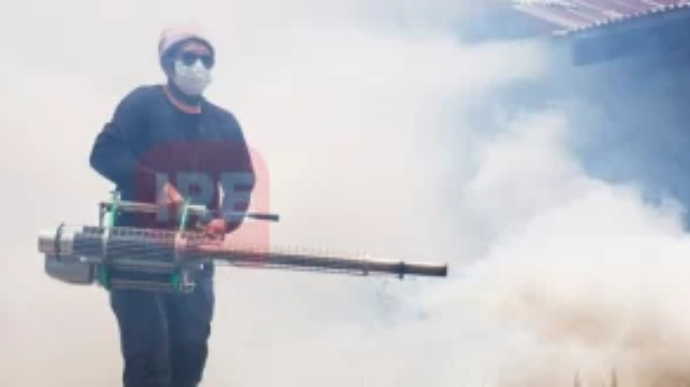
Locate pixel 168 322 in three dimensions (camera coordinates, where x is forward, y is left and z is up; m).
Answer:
(7.77, 1.03, -0.75)

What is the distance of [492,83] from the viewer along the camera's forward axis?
1614 centimetres

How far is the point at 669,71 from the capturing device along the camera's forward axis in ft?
44.3

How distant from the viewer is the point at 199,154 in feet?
25.6

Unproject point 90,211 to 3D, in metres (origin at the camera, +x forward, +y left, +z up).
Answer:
(13.84, 2.65, -0.18)

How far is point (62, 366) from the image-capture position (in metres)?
11.1

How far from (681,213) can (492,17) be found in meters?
6.38

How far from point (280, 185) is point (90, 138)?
2.06m

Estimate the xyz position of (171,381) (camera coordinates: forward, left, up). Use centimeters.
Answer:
(770, 100, -109)

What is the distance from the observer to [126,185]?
7.70 meters

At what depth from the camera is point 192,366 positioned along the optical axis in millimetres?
7824

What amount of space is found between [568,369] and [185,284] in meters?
2.14

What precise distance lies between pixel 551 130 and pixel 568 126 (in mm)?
271

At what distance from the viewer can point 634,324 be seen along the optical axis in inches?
287

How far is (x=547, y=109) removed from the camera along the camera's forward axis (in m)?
15.6

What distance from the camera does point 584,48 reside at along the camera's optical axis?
48.1 feet
